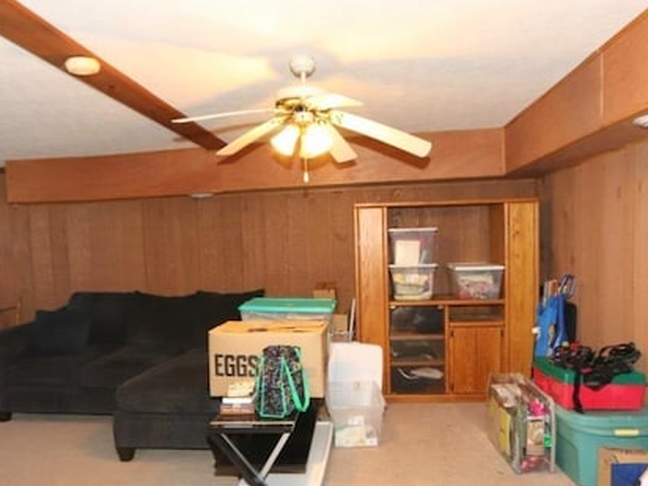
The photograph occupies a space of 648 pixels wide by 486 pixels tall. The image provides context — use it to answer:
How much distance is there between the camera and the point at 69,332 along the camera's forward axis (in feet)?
14.0

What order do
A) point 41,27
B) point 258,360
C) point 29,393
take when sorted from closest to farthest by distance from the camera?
point 41,27
point 258,360
point 29,393

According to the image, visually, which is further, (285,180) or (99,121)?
(285,180)

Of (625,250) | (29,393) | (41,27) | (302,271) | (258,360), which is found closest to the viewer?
(41,27)

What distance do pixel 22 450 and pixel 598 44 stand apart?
4140mm

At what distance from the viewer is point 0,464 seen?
305 centimetres

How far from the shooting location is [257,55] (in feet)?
7.15

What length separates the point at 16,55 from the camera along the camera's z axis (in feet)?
7.08

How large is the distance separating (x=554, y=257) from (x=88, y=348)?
4.13 metres

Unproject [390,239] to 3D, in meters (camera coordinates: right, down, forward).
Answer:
(0.57, -0.02, 4.06)

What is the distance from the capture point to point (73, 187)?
4.41 m

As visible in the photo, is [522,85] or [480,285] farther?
[480,285]

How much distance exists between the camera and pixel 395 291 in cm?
399

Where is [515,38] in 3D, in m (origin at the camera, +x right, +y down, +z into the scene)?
(0.81, -0.86, 2.06)

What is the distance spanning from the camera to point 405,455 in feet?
9.73

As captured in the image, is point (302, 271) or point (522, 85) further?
point (302, 271)

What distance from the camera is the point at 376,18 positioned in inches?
73.0

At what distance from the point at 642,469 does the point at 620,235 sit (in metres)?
1.38

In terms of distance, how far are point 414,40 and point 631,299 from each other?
6.62 feet

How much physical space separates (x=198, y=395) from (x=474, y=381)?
218 centimetres

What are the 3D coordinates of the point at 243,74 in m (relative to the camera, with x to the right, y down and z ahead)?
(-0.40, -0.82, 2.41)

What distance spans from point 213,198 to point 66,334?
1805 millimetres

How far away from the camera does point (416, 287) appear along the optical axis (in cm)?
394
